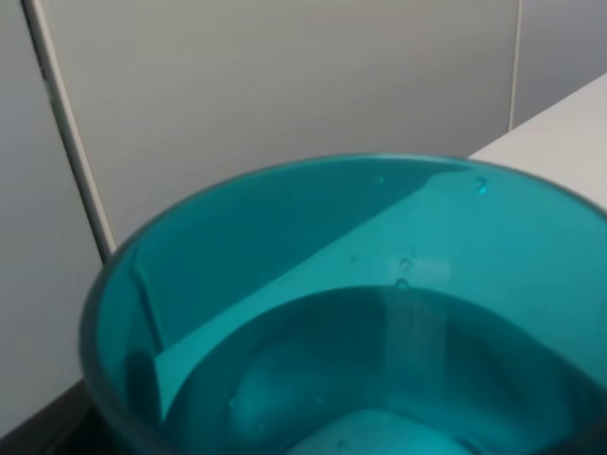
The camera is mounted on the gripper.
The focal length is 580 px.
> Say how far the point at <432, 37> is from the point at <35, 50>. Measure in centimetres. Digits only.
30.3
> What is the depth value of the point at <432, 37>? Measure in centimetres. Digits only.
47.2
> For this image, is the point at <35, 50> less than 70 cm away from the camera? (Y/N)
Y
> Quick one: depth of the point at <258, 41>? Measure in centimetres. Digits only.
38.3
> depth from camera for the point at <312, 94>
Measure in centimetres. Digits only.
42.2
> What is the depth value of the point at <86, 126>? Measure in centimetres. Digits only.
33.5
